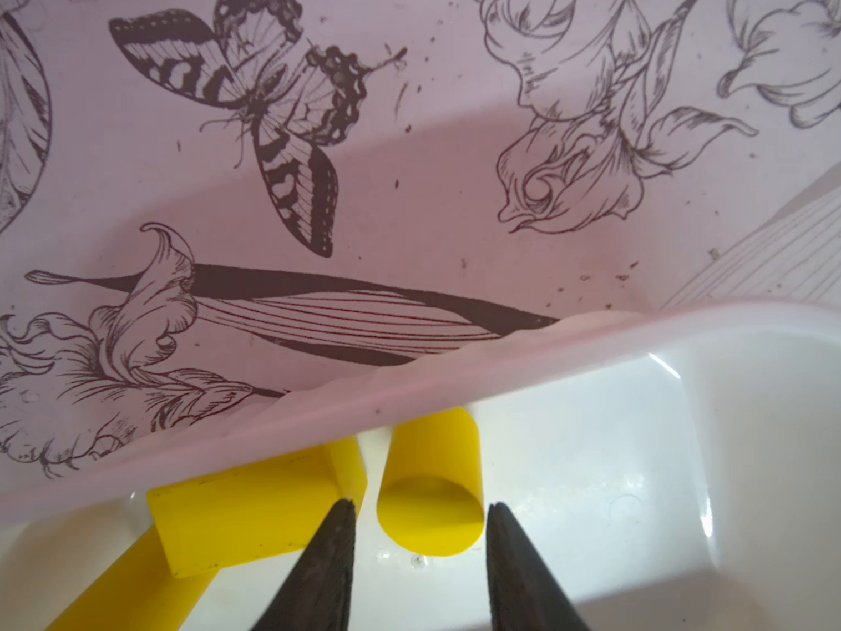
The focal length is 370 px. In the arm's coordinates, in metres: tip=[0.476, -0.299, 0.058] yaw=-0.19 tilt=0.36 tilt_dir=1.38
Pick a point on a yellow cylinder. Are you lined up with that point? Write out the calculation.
Yellow cylinder: at (430, 505)
Where the gripper would land: (423, 505)
Error right in the picture: about 0.002 m
Error up in the picture: about 0.000 m
Picture right, in the arm's axes = (cos(yaw), sin(yaw)) = (cos(-0.19), sin(-0.19)) = (0.982, -0.189)
Picture up, in the arm's axes = (-sin(yaw), cos(yaw)) = (0.189, 0.982)
Move = error right * picture right + error up * picture up = 0.002 * (0.982, -0.189) + 0.000 * (0.189, 0.982) = (0.002, 0.000) m
Goal = tip + move = (0.476, -0.299) + (0.002, 0.000) = (0.478, -0.299) m
Length of the move = sqrt(0.002^2 + 0.000^2) = 0.002 m
Lined up (within 0.02 m)? 0.002 < 0.02, so yes
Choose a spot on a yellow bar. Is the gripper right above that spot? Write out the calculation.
Yellow bar: at (243, 519)
Where the gripper would land: (423, 505)
Error right in the picture: about -0.053 m
Error up in the picture: about -0.007 m
Picture right, in the arm's axes = (cos(yaw), sin(yaw)) = (cos(-0.19), sin(-0.19)) = (0.982, -0.189)
Picture up, in the arm's axes = (-sin(yaw), cos(yaw)) = (0.189, 0.982)
Move = error right * picture right + error up * picture up = -0.053 * (0.982, -0.189) + (-0.007) * (0.189, 0.982) = (-0.053, 0.003) m
Goal = tip + move = (0.476, -0.299) + (-0.053, 0.003) = (0.423, -0.296) m
Length of the move = sqrt((-0.053)^2 + 0.003^2) = 0.053 m
Lined up (within 0.02 m)? 0.053 >= 0.02, so no
